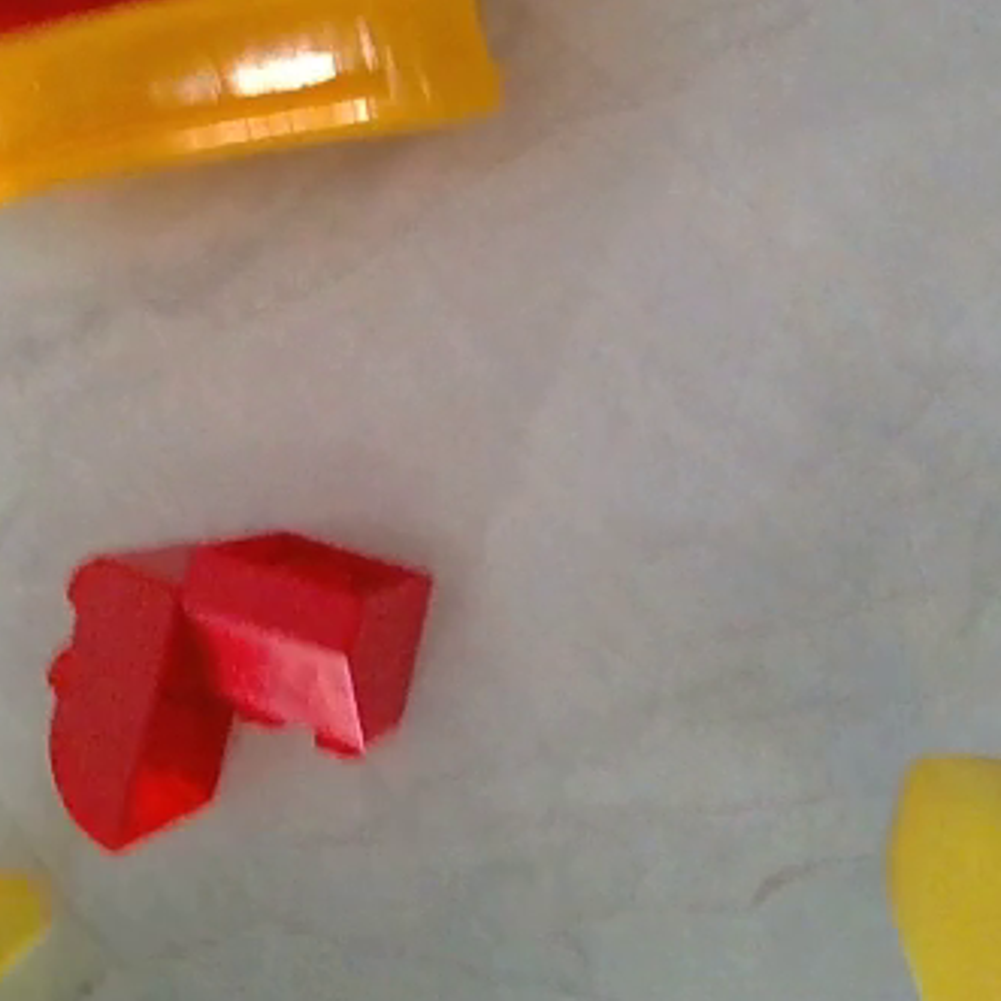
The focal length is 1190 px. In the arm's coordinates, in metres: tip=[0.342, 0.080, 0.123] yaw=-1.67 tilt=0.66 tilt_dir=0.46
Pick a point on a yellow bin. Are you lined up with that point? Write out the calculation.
Yellow bin: pixel (182, 101)
Where the gripper would land if it went straight down: (649, 640)
Gap right in the picture ≈ -0.066 m
Gap up in the picture ≈ 0.088 m
Picture right, in the arm's axes = (cos(yaw), sin(yaw)) = (cos(-1.67), sin(-1.67)) = (-0.099, -0.995)
Picture up, in the arm's axes = (-sin(yaw), cos(yaw)) = (0.995, -0.099)
Move = gap right · picture right + gap up · picture up = -0.066 · (-0.099, -0.995) + 0.088 · (0.995, -0.099) = (0.094, 0.057) m
New position = tip + move = (0.342, 0.080) + (0.094, 0.057) = (0.436, 0.137) m
Distance to move = √(0.094² + 0.057²) = 0.110 m
Lined up (within 0.02 m)? 0.110 ≥ 0.02, so no
